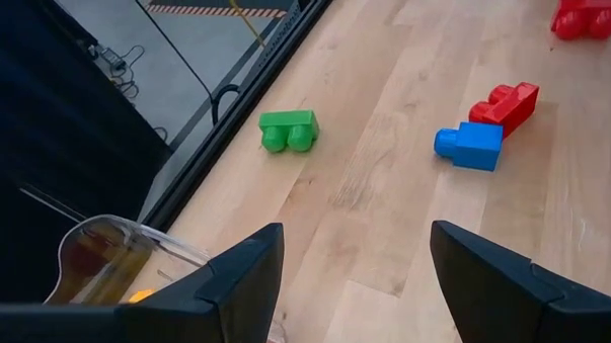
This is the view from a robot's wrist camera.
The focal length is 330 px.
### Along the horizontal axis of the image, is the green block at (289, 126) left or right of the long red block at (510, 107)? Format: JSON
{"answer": "left"}

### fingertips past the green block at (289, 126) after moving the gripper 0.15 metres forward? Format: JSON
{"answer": false}

